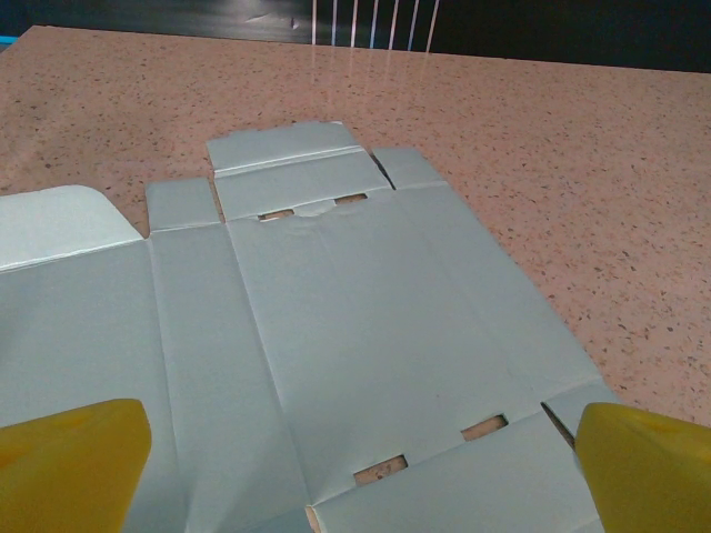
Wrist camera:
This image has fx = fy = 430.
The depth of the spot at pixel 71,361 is 177mm.
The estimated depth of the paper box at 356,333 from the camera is 199mm.
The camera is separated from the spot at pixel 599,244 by 255mm.
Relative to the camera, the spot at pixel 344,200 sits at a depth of 261mm.
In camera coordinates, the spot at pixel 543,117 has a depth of 354mm.
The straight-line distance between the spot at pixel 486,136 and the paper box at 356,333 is 206mm.
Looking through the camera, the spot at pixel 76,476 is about 72mm away.
